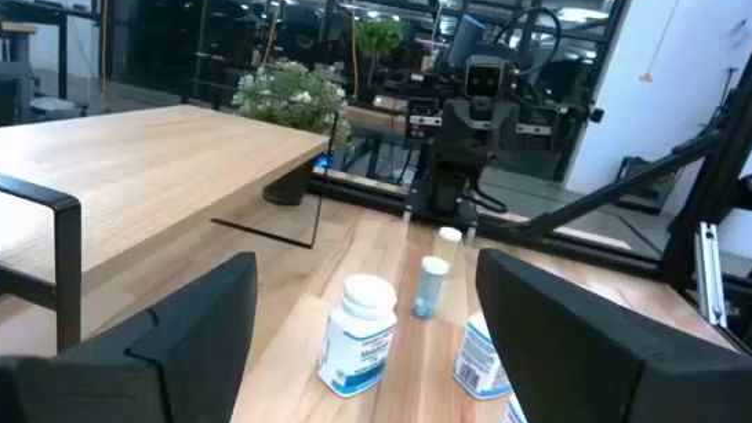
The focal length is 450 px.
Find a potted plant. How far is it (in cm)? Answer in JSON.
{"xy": [289, 97], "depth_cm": 62.7}
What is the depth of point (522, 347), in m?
0.086
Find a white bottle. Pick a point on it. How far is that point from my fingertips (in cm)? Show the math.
Where the fingertips would meet: pixel (367, 271), depth ≈ 11.0 cm
White bottle: pixel (363, 320), depth ≈ 32.3 cm
Forward = object depth − fingertip depth = 32.3 − 11.0 = 21.3 cm
Right of the fingertips ≈ 1.7 cm
Down from the fingertips ≈ 7.3 cm
Total distance = √(forward² + right² + down²) = √(21.3² + 1.7² + 7.3²) = 22.6 cm
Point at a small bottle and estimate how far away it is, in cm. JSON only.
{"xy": [433, 269], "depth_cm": 44.6}
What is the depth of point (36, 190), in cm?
16.0
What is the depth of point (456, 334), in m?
0.447
